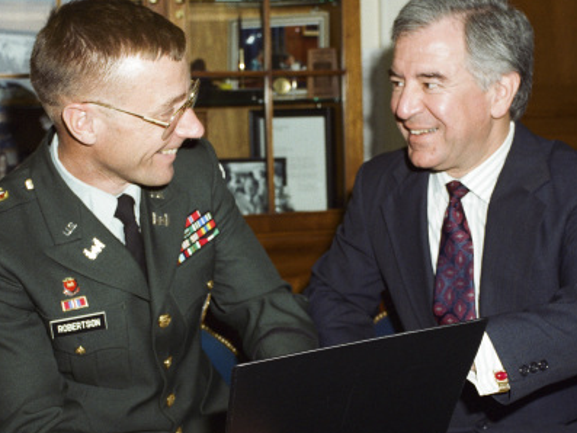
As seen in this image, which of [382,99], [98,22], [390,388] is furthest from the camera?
[382,99]

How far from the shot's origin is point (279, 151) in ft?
10.1

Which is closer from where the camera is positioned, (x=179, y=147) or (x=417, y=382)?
(x=417, y=382)

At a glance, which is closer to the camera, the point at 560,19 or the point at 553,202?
the point at 553,202

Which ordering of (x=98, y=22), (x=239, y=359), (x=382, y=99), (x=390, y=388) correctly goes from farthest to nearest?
1. (x=382, y=99)
2. (x=239, y=359)
3. (x=98, y=22)
4. (x=390, y=388)

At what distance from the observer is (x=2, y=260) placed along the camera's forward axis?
1569mm

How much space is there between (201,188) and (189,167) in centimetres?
5

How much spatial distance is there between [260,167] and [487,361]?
1630 millimetres

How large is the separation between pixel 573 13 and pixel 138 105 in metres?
2.31

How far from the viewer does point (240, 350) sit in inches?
83.3

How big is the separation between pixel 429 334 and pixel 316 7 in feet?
6.42

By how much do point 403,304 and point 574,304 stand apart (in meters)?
0.39

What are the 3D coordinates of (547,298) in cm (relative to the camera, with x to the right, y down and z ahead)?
(51, 16, 180)

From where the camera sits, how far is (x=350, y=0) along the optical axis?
9.86 feet

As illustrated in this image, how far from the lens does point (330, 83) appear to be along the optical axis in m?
3.07

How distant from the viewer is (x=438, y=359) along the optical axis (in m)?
1.37

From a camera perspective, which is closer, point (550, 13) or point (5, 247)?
point (5, 247)

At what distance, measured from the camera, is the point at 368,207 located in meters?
2.05

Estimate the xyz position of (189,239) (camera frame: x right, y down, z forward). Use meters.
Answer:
(-0.19, 0.04, 1.80)

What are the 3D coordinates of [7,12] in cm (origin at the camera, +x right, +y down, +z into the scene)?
(-87, -63, 285)

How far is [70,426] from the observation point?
5.26 ft

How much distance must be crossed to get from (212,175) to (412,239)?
1.44ft

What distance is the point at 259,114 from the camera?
3067mm
